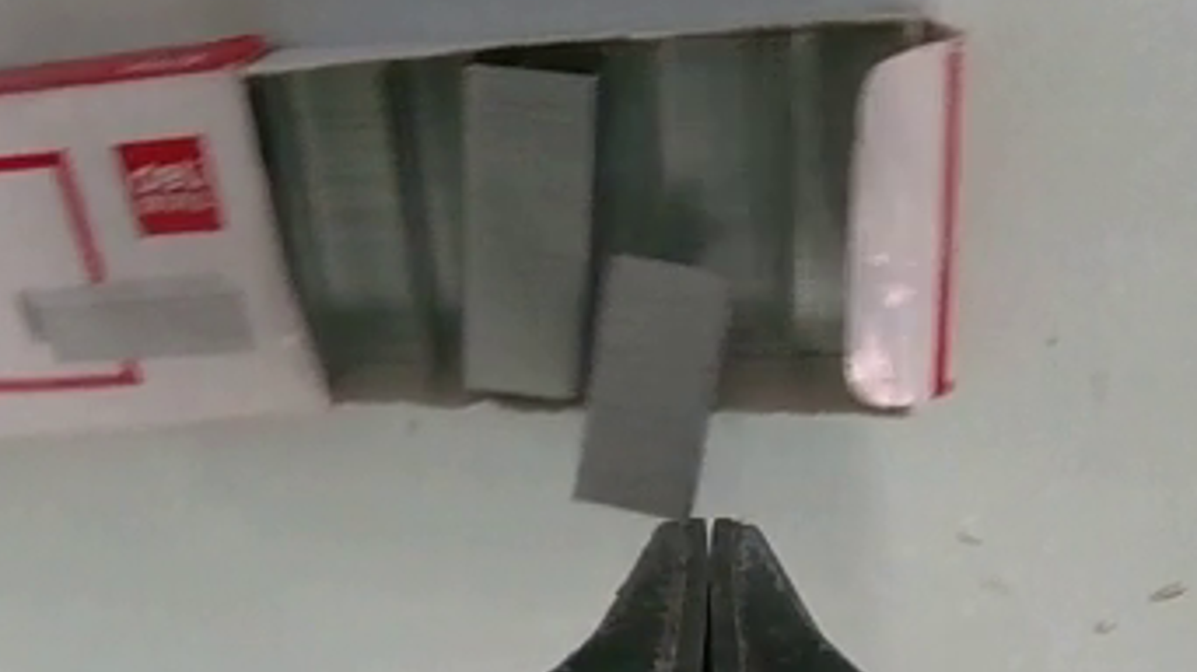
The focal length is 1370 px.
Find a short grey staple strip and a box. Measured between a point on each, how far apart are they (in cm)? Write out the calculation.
Short grey staple strip: pixel (663, 313), depth ≈ 14.1 cm
Box: pixel (204, 232), depth ≈ 14.2 cm
Gap across the image ≈ 4.8 cm
Depth gap = 14.2 − 14.1 = 0.1 cm
Distance = √(gap across the image² + depth gap²) = √(4.8² + 0.1²) = 4.8 cm
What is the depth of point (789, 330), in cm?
14.6
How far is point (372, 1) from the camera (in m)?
0.140
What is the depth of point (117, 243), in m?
0.143
